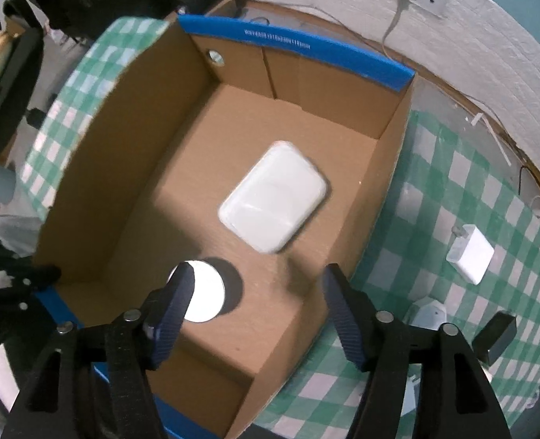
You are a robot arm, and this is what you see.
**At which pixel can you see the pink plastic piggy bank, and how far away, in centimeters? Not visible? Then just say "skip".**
skip

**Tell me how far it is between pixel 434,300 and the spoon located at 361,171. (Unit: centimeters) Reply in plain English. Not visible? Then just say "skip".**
skip

**What is the distance between the camera and the cardboard box located at 118,172? (Unit: centimeters) Reply in plain English. Not visible? Then just say "skip".**
The depth is 21.2 centimeters.

**Please report the distance between the lens and pixel 355,142. (Unit: centimeters) Reply in plain English.**
Pixel 355,142 sits about 23.4 centimeters away.

**Point to a round disc, then give the depth in centimeters. Not visible? Then just say "skip".**
204,291, 20.6 centimeters

